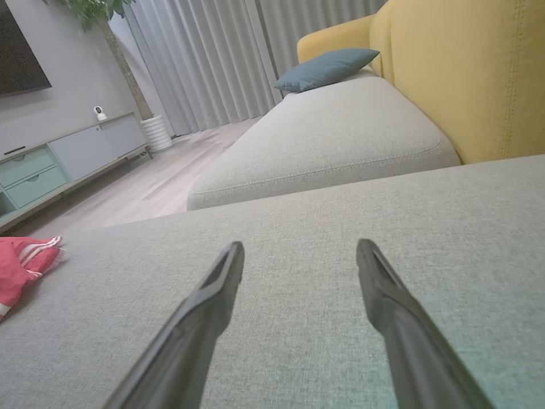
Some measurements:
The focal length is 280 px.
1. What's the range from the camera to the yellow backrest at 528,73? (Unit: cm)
33.1 cm.
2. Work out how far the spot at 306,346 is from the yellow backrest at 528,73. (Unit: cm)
43.4 cm.
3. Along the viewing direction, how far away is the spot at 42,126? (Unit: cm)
251.3 cm.
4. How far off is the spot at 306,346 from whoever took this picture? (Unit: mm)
142 mm.
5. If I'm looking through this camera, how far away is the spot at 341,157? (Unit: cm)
50.9 cm.
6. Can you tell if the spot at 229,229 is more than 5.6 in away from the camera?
Yes.
